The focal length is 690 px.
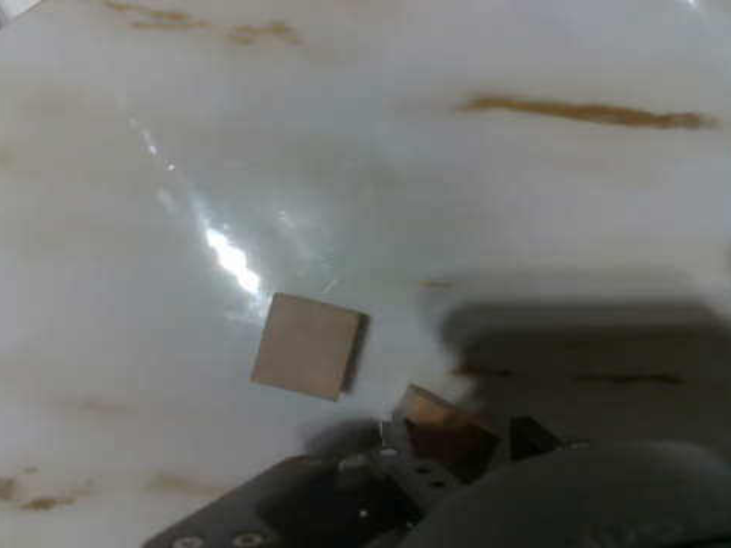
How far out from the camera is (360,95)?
0.821 ft

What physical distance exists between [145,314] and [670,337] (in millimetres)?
189

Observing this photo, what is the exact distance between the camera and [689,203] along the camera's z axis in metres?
0.25

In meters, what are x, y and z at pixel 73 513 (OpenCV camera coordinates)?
(-0.105, 0.086, 0.245)

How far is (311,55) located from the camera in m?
0.25

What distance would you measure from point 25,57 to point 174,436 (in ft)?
0.49

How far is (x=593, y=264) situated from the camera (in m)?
0.25

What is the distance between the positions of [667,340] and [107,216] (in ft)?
0.68

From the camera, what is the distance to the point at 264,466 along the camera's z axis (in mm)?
247

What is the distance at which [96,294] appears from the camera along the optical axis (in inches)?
9.72

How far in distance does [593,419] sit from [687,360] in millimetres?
40

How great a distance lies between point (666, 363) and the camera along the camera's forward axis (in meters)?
0.25

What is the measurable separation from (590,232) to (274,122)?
12.1 cm

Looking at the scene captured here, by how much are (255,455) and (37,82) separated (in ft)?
0.52

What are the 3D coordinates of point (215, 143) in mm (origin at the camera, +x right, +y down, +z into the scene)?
(-55, -47, 249)

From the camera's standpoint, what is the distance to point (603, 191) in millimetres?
251

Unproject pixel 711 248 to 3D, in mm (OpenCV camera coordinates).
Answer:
(124, -9, 252)

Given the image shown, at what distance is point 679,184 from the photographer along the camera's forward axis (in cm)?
25.2
